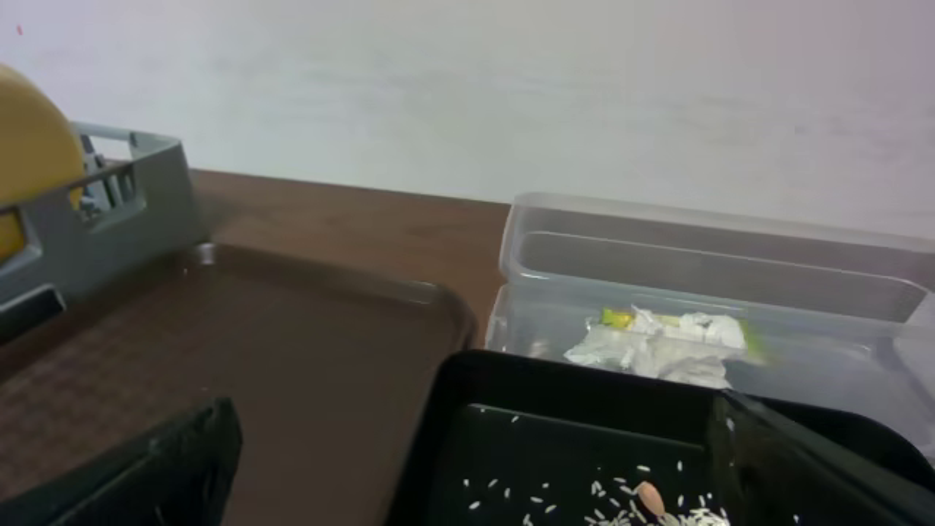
How far do the arm's fingertips sit from the brown tray at pixel (x=316, y=341) in millimetres? Answer in JSON. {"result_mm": 294}
